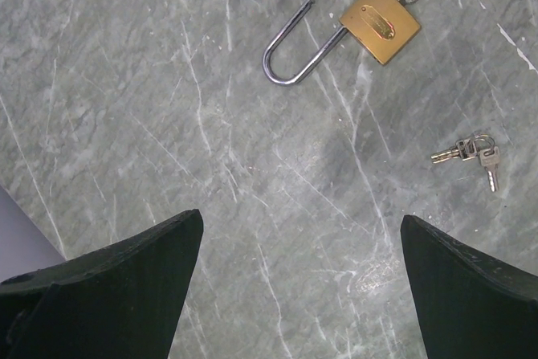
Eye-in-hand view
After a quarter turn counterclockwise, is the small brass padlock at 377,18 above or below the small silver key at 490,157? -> Below
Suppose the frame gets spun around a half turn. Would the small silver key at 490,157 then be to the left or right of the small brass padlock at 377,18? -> Left
